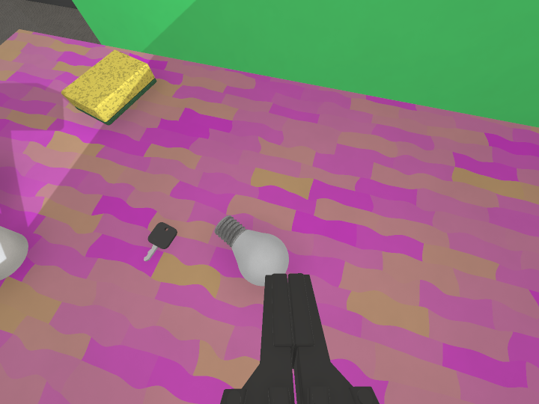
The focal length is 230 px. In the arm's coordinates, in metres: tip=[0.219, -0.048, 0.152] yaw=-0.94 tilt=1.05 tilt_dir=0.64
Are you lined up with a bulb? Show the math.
Bulb: at (254, 251)
Where the gripper would land, going straight down: (279, 293)
Gap right in the picture ≈ -0.023 m
Gap up in the picture ≈ 0.035 m
Picture right, in the arm's axes = (cos(yaw), sin(yaw)) = (cos(-0.94), sin(-0.94)) = (0.590, -0.808)
Picture up, in the arm's axes = (-sin(yaw), cos(yaw)) = (0.808, 0.590)
Move = gap right * picture right + gap up * picture up = -0.023 * (0.590, -0.808) + 0.035 * (0.808, 0.590) = (0.015, 0.039) m
New position = tip + move = (0.219, -0.048) + (0.015, 0.039) = (0.234, -0.009) m
Distance to move = sqrt(0.015^2 + 0.039^2) = 0.042 m
Lined up (within 0.02 m)? 0.042 >= 0.02, so no
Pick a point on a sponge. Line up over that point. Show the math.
Sponge: at (110, 87)
Where the gripper would land, going straight down: (279, 293)
Gap right in the picture ≈ -0.230 m
Gap up in the picture ≈ 0.272 m
Picture right, in the arm's axes = (cos(yaw), sin(yaw)) = (cos(-0.94), sin(-0.94)) = (0.590, -0.808)
Picture up, in the arm's axes = (-sin(yaw), cos(yaw)) = (0.808, 0.590)
Move = gap right * picture right + gap up * picture up = -0.230 * (0.590, -0.808) + 0.272 * (0.808, 0.590) = (0.084, 0.346) m
New position = tip + move = (0.219, -0.048) + (0.084, 0.346) = (0.303, 0.298) m
Distance to move = sqrt(0.084^2 + 0.346^2) = 0.356 m
Lined up already (within 0.02 m)? 0.356 >= 0.02, so no
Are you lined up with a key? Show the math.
Key: at (160, 238)
Where the gripper would land, going straight down: (279, 293)
Gap right in the picture ≈ -0.134 m
Gap up in the picture ≈ 0.061 m
Picture right, in the arm's axes = (cos(yaw), sin(yaw)) = (cos(-0.94), sin(-0.94)) = (0.590, -0.808)
Picture up, in the arm's axes = (-sin(yaw), cos(yaw)) = (0.808, 0.590)
Move = gap right * picture right + gap up * picture up = -0.134 * (0.590, -0.808) + 0.061 * (0.808, 0.590) = (-0.030, 0.144) m
New position = tip + move = (0.219, -0.048) + (-0.030, 0.144) = (0.189, 0.096) m
Distance to move = sqrt((-0.030)^2 + 0.144^2) = 0.147 m
Lined up (within 0.02 m)? 0.147 >= 0.02, so no
